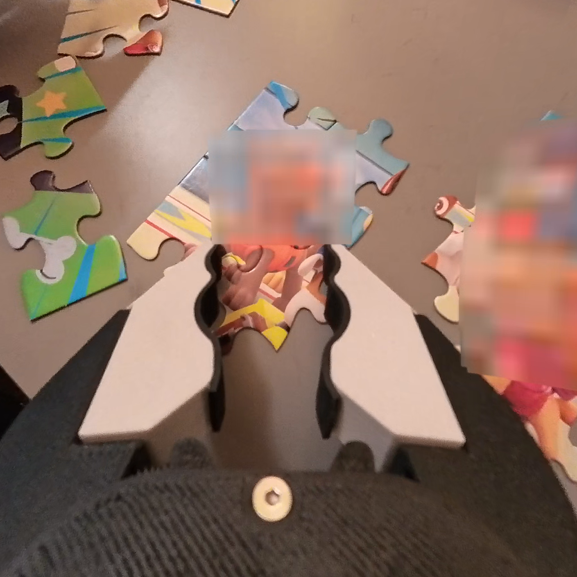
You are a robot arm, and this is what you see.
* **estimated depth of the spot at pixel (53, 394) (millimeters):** 68
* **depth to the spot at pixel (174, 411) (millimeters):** 66
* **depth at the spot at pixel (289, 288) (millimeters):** 153
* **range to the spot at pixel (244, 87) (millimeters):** 176
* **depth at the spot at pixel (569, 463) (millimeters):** 141
